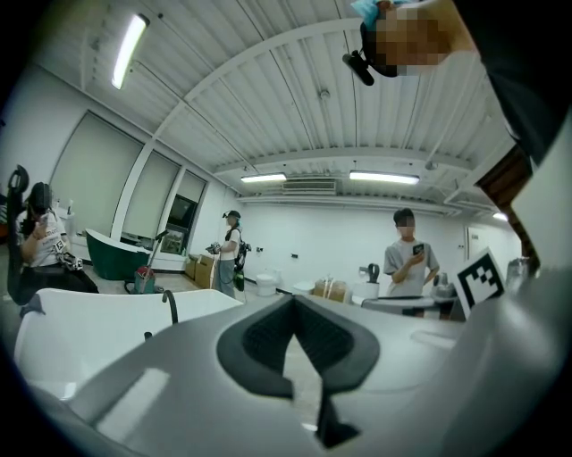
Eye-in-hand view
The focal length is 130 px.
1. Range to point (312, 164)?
93.2 inches
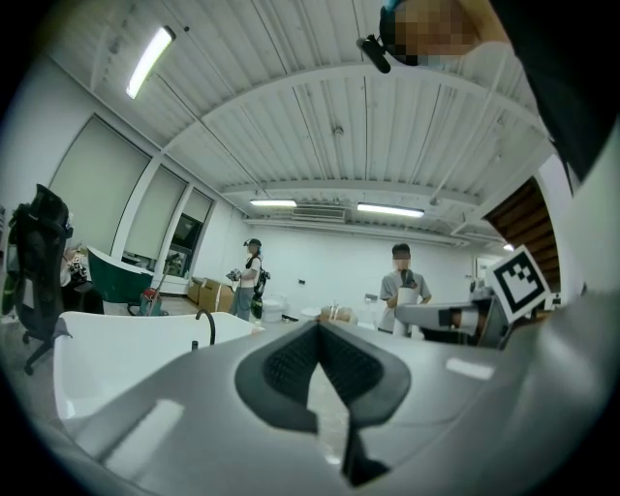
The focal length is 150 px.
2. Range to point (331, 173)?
85.3 inches
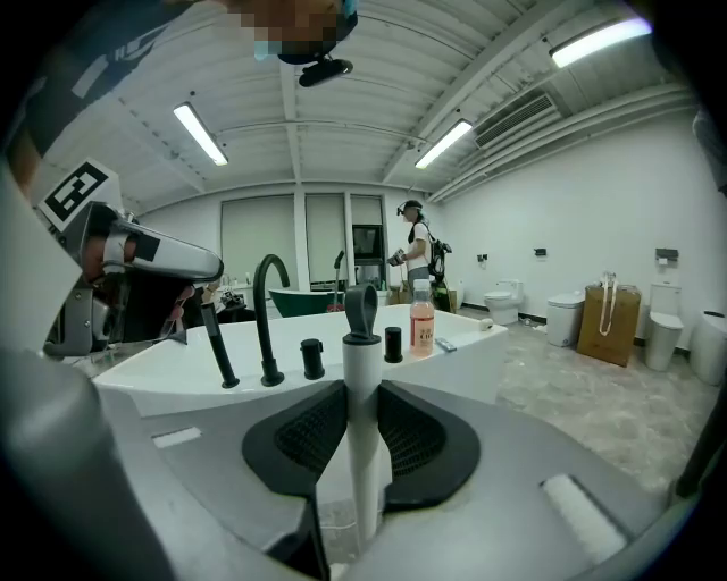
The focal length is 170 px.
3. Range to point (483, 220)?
99.1 inches
